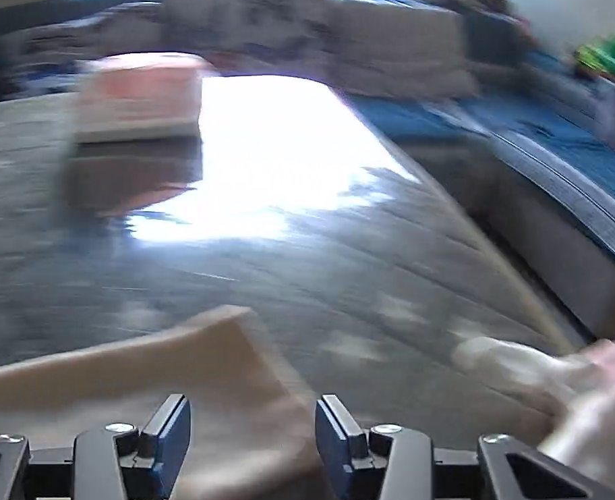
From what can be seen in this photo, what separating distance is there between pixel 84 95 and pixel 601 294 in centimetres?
131.8

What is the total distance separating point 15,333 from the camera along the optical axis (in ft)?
0.654

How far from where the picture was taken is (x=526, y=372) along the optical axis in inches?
7.32

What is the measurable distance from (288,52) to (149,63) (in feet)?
4.892

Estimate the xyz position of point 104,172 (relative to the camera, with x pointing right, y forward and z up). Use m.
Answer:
(-0.149, 0.348, 0.059)

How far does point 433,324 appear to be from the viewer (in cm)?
23.3

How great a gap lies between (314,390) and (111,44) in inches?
68.08

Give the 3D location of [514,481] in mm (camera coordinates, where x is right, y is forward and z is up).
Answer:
(35, 70, -36)

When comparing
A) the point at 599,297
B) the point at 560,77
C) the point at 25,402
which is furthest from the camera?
the point at 560,77

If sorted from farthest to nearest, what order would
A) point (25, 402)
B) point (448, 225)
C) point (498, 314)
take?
point (448, 225) > point (498, 314) > point (25, 402)

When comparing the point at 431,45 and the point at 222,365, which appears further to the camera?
the point at 431,45

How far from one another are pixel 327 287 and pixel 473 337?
0.250ft

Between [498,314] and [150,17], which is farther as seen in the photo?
[150,17]

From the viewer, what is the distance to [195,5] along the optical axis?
164.0 centimetres

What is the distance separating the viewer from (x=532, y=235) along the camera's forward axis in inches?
58.52

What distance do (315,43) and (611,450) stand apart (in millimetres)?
1867

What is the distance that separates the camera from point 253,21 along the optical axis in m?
1.705

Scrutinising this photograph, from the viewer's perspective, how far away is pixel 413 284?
25.9cm

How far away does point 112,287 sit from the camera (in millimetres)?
234

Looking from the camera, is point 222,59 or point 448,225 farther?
point 222,59

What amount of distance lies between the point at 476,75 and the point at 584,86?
1.605 feet

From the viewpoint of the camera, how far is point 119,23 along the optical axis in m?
1.571

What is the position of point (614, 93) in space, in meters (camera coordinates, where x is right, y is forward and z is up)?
(1.153, 1.550, 0.593)
